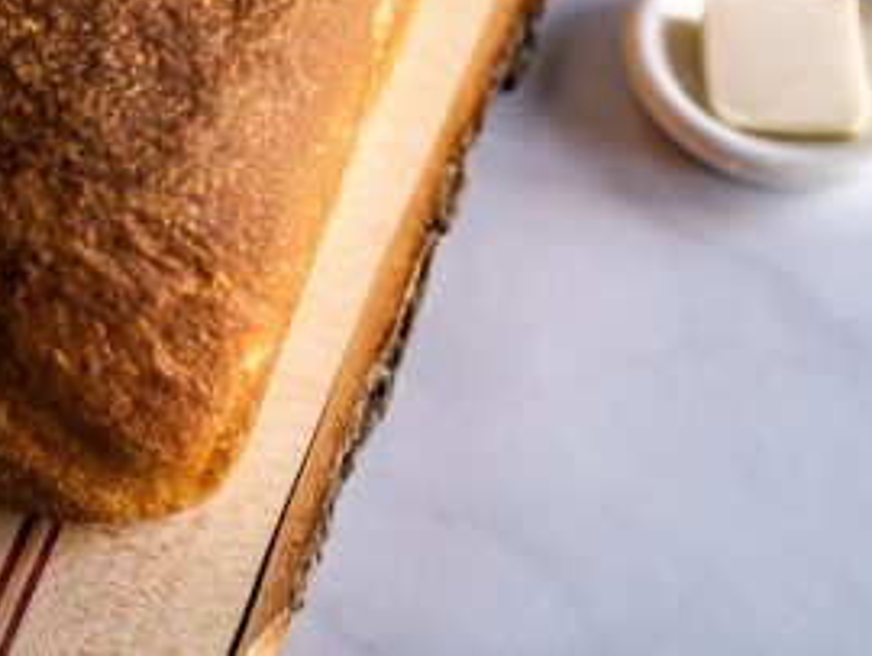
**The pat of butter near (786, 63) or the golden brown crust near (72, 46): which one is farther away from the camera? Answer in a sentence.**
Depth comparison of the pat of butter near (786, 63) and the golden brown crust near (72, 46): the farther is the pat of butter.

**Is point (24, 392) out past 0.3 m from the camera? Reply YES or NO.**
YES

